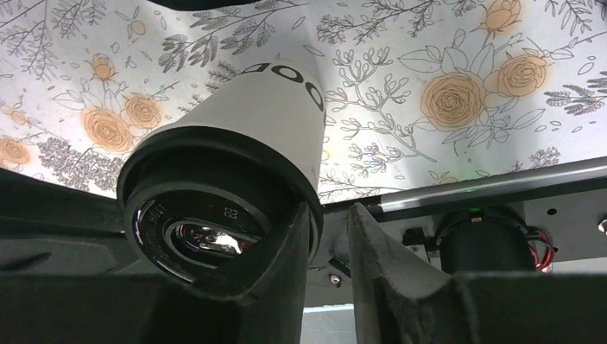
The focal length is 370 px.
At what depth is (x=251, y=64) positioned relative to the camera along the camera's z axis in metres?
0.244

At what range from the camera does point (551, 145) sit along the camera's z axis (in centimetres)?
23.2

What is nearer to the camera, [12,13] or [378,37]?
[378,37]

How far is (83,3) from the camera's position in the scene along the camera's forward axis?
0.801 feet

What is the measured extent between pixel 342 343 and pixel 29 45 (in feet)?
1.301

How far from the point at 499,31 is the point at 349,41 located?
8.5 centimetres

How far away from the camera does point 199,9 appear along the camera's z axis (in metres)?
0.214

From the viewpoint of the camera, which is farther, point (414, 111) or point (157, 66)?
point (157, 66)

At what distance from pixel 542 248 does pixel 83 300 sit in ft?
1.030

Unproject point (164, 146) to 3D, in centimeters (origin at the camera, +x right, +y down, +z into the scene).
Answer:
(-5.1, -0.9, 14.1)

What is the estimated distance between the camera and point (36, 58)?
278 millimetres

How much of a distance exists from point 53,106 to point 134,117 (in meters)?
0.069

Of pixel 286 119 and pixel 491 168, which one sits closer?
pixel 286 119

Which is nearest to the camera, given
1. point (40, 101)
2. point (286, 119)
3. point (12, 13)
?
point (286, 119)

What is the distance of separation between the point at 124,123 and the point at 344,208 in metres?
0.184

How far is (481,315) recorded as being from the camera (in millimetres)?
30

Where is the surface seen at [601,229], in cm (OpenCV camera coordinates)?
(21.2, 4.1, 25.0)

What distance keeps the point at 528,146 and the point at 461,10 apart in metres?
0.103

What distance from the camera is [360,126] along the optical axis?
254 millimetres

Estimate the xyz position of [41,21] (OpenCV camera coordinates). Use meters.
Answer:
(-0.175, -0.101, 0.259)

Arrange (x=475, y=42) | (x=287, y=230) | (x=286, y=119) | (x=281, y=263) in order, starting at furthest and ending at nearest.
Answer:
(x=475, y=42) > (x=286, y=119) > (x=287, y=230) > (x=281, y=263)

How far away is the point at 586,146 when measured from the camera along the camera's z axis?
0.227m

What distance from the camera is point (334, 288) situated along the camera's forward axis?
35.9cm
